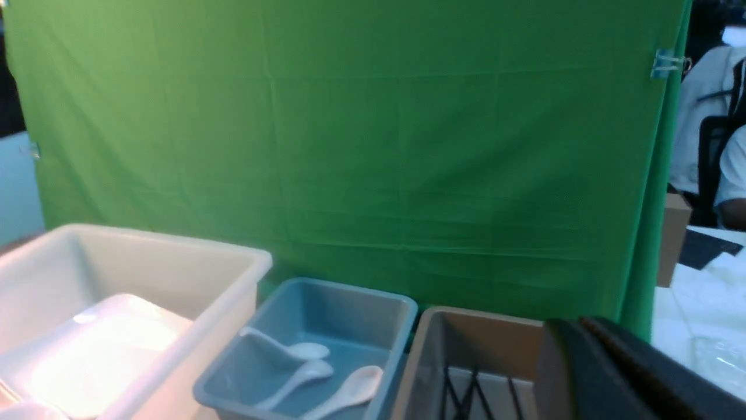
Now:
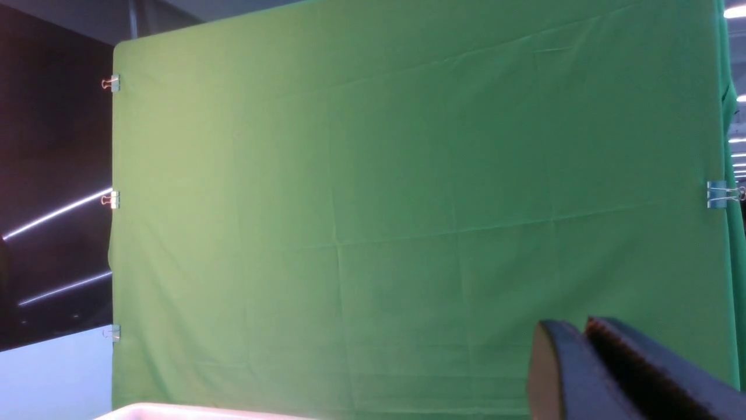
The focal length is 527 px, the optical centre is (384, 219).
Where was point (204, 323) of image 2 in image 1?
[129, 147]
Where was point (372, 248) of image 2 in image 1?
[307, 86]
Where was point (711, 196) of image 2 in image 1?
[656, 64]
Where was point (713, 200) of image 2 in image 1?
[657, 70]
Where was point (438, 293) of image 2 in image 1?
[374, 139]
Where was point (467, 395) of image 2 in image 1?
[396, 234]
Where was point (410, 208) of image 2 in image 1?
[349, 45]
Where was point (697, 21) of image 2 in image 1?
out of view
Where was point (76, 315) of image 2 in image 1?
out of view
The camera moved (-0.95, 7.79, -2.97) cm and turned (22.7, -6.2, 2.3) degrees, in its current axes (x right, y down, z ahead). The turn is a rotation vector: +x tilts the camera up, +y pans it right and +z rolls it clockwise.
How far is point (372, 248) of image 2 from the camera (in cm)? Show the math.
In image 1: (307, 86)
Lens distortion: small
With the camera's turn undone = (307, 86) rotated by (-22.7, 6.2, -2.3) degrees = (365, 300)
Shift in y = 300 - 248 = 52 px
Pixels from centre = 300 - 219 = 81 px
Depth = (focal length · move down - pixels from centre · move ahead) / shift = (527 · 7.79 - 81 · (-2.97)) / 52 = (4105.33 - (-240.57)) / 52 = 4345.9 / 52 = 83.6 cm
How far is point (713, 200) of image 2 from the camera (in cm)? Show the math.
In image 1: (657, 70)
Lens distortion: small
With the camera's turn undone = (657, 70) rotated by (-22.7, 6.2, -2.3) degrees = (720, 268)
Shift in y = 268 - 200 = 68 px
Pixels from centre = 268 - 219 = 49 px
Depth = (focal length · move down - pixels from centre · move ahead) / shift = (527 · 7.79 - 49 · (-2.97)) / 68 = (4105.33 - (-145.53)) / 68 = 4250.86 / 68 = 62.5 cm
